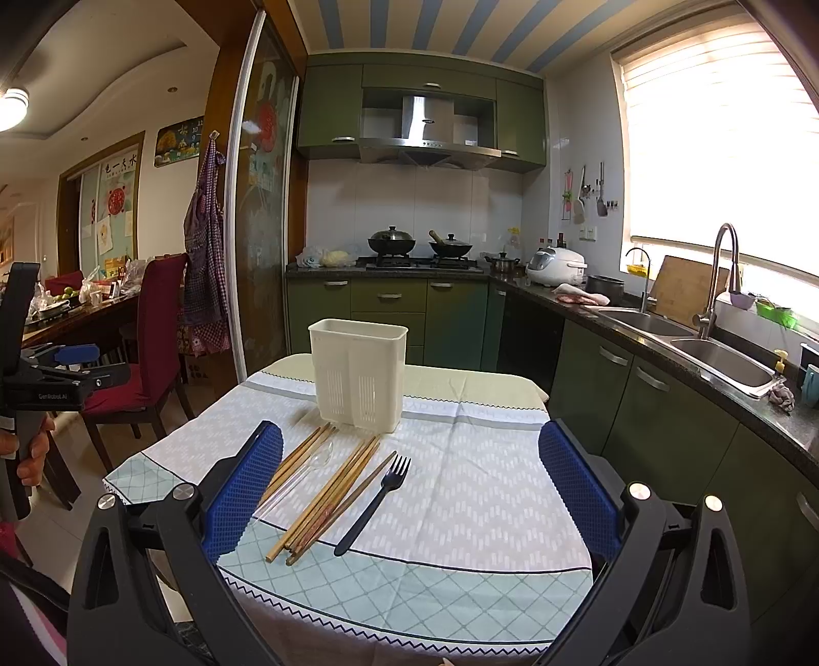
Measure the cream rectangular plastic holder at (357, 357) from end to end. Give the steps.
True size ≈ 16.5 cm
Edges: (351, 423), (358, 321)
Size in the image = √((358 - 351)² + (423 - 321)²) = 102 px
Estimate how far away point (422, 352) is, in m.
2.08
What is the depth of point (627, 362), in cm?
75.4
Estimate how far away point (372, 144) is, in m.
1.74
